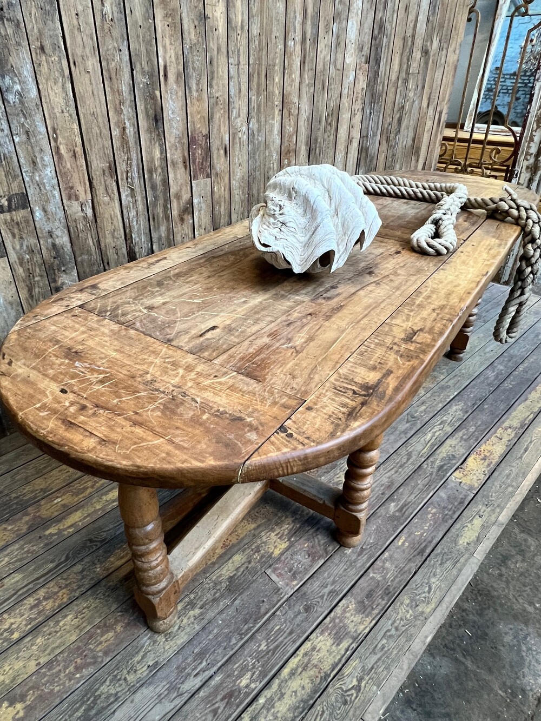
Query: Checking: how far is the turned wooden leg at (149, 556) from my camera right now?
Result: I'd say 2.28 metres.
Query: need distance the turned wooden leg at (149, 556) to the point at (357, 331)
Result: Approximately 1.18 metres.
Query: From the camera's viewpoint, is the point at (178, 474) closer in than the point at (357, 331)? (yes/no)
Result: yes
Query: The point at (84, 108) is how far from the camera?
Result: Its depth is about 2.99 metres.
